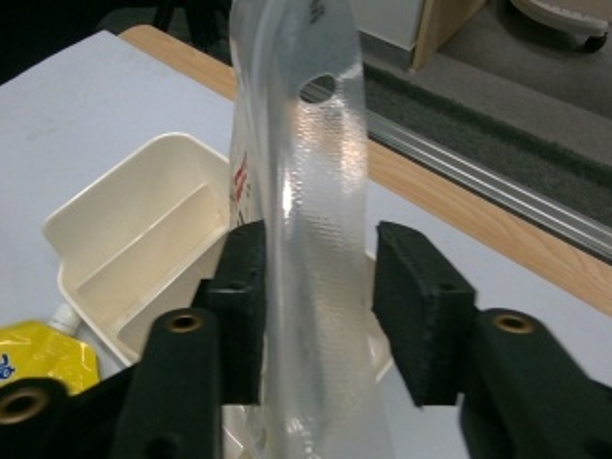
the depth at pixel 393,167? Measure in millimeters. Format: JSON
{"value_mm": 437}
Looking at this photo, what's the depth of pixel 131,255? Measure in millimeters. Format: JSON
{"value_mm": 298}
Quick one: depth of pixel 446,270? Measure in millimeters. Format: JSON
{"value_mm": 81}
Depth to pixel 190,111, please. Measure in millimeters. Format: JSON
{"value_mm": 465}
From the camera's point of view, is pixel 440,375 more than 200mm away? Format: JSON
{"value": false}
